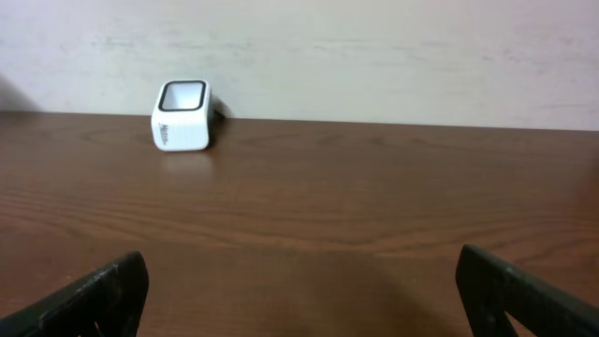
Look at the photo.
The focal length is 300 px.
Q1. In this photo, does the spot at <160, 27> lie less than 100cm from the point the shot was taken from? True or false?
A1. true

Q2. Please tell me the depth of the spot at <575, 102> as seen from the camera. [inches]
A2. approx. 21.6in

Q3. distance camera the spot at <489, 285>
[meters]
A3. approx. 0.078m

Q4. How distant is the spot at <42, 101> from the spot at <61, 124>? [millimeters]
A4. approx. 100mm

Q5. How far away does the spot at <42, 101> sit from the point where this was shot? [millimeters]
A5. approx. 647mm

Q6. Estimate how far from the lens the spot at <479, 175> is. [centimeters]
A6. approx. 44.0cm

